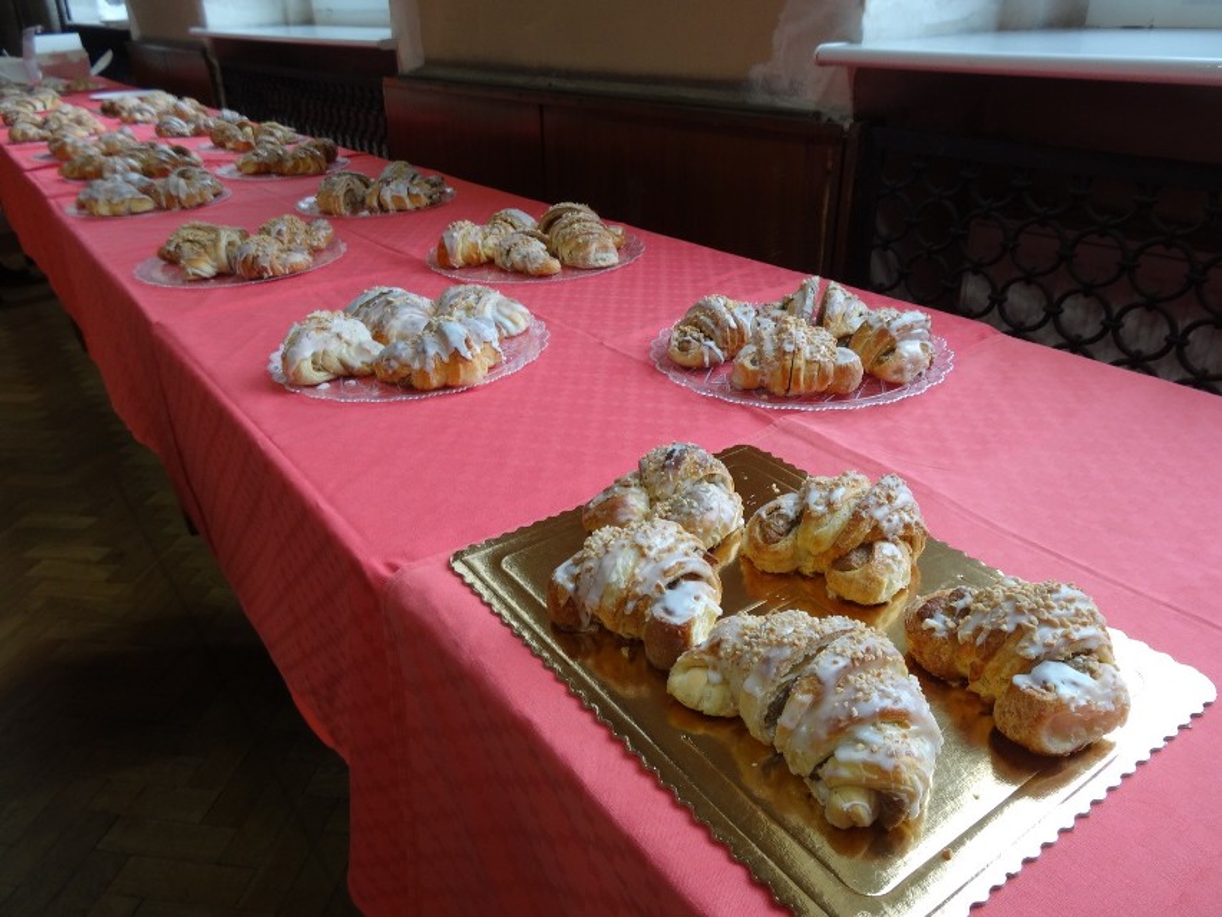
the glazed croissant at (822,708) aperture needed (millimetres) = 101
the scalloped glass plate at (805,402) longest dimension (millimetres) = 288
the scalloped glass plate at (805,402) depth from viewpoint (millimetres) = 1205
